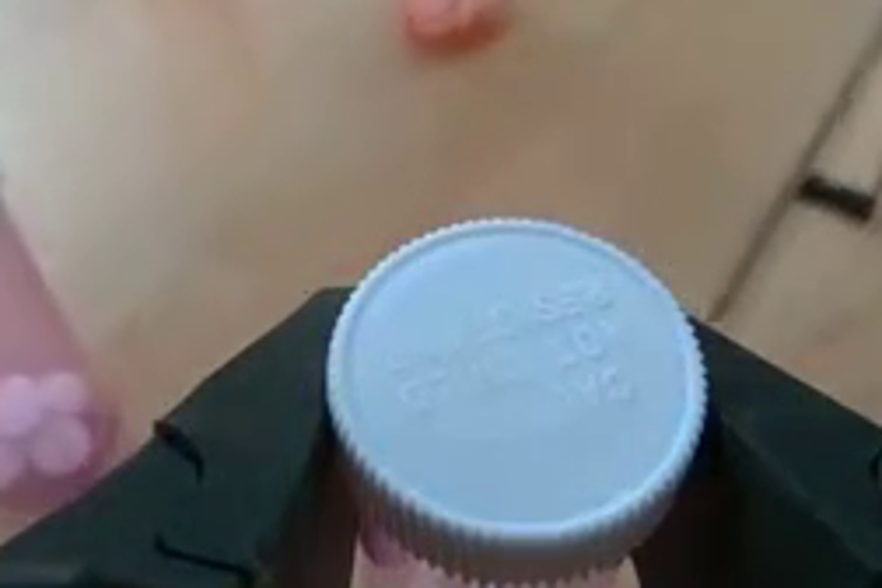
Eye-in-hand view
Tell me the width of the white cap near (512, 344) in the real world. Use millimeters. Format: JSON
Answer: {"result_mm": 26}
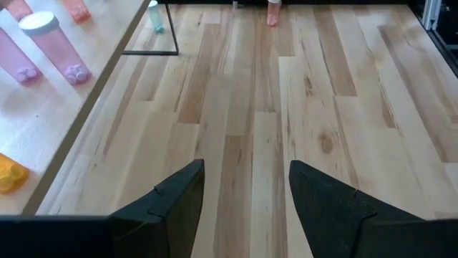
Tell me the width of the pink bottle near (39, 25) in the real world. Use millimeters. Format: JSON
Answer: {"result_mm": 25}
